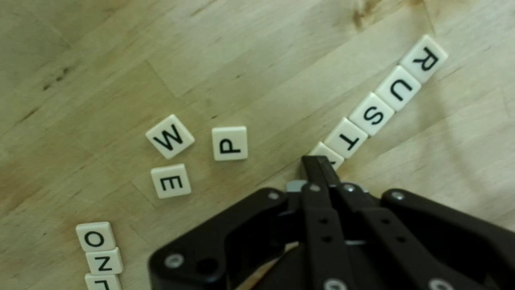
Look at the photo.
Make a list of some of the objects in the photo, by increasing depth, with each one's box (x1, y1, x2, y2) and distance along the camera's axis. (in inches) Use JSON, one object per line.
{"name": "white letter tile", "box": [400, 35, 448, 83], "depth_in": 6.0}
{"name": "white letter tile", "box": [146, 114, 195, 160], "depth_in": 6.1}
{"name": "white letter tile", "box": [375, 66, 421, 112], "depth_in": 6.2}
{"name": "white letter tile", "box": [212, 126, 248, 161], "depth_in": 6.3}
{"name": "white letter tile", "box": [349, 93, 395, 136], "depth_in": 6.3}
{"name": "white letter tile", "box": [151, 164, 192, 199], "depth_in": 6.5}
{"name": "white letter tile", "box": [324, 118, 368, 159], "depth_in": 6.5}
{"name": "white letter tile", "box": [76, 222, 116, 252], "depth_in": 6.9}
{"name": "white letter tile", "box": [86, 247, 123, 275], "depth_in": 7.2}

